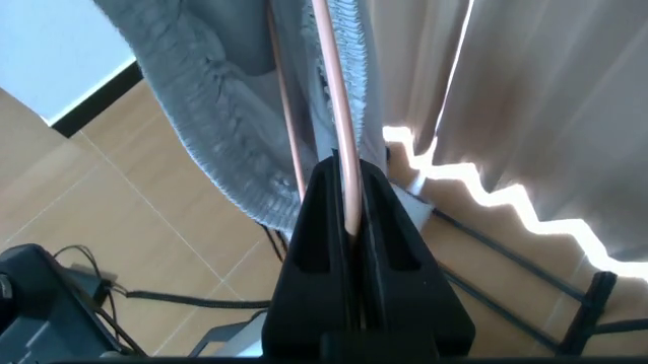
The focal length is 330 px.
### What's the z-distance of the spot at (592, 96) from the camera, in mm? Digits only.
715

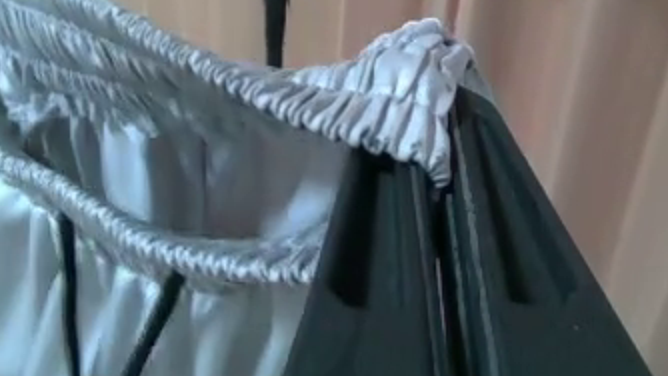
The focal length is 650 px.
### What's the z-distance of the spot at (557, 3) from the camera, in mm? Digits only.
835

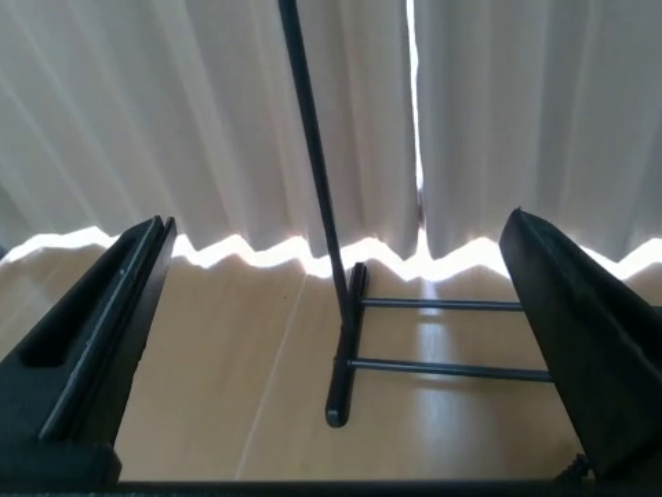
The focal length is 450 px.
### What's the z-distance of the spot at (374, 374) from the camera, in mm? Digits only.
973

